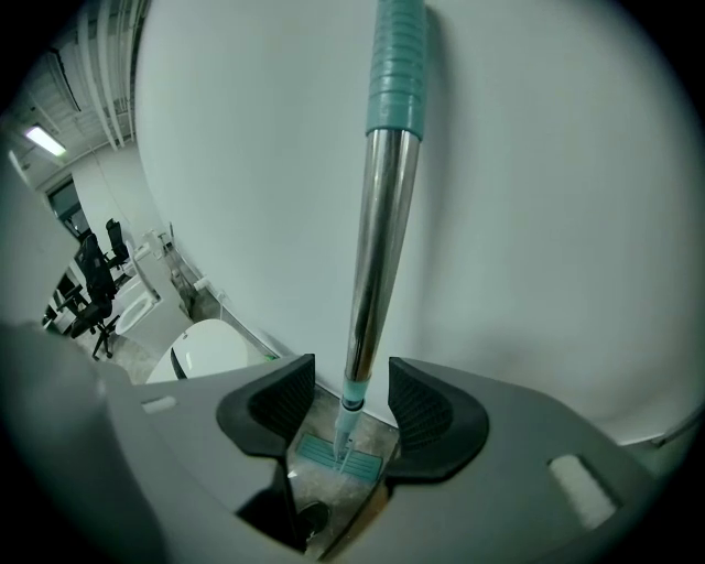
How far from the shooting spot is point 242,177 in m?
0.190

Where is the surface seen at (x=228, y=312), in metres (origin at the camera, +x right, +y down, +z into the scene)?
(-0.790, 0.241, 0.897)

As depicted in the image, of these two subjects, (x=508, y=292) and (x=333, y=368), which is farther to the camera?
(x=333, y=368)

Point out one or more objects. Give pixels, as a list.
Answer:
- mop (381, 253)

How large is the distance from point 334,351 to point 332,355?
0.024 m

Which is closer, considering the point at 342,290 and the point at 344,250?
the point at 344,250

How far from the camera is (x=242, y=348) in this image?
0.372 m

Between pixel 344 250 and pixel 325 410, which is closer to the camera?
pixel 344 250

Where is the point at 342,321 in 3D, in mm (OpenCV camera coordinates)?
(-17, 71, 246)

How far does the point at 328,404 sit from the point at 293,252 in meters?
0.670

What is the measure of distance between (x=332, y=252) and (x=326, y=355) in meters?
0.280

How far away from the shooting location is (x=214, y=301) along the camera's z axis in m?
1.102

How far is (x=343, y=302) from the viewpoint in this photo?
0.720ft

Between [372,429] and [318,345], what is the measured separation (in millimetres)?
556

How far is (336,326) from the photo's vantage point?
0.866 ft

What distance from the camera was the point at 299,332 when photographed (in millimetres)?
366

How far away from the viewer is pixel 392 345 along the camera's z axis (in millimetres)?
208

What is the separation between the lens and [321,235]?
17.4 centimetres
